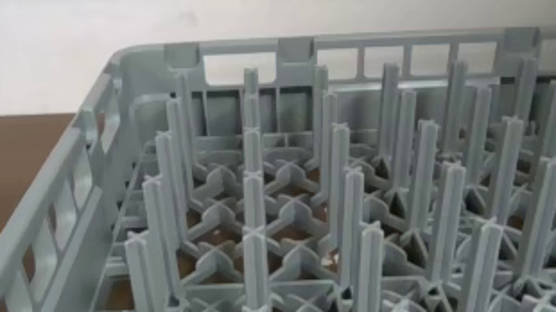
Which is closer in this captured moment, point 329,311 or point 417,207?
point 329,311

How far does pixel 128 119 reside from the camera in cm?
46.5

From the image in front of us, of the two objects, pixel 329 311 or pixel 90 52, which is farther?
pixel 90 52

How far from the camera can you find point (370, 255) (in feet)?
0.895

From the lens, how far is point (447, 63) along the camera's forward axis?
55.3cm

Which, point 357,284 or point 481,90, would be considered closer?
point 357,284

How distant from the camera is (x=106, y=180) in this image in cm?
39.4

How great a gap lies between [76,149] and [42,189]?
0.182ft

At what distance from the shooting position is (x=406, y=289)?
346 mm

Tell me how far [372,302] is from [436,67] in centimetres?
31.9

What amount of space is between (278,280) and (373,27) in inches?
13.44

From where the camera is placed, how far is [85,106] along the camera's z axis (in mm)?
371

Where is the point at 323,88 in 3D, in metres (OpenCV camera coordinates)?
(0.038, -0.055, 0.486)

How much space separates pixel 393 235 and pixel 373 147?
13.6cm

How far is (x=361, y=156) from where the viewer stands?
1.649 feet

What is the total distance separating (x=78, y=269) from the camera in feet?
1.037

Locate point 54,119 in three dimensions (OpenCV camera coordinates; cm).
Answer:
(-24.1, -3.9, 62.1)
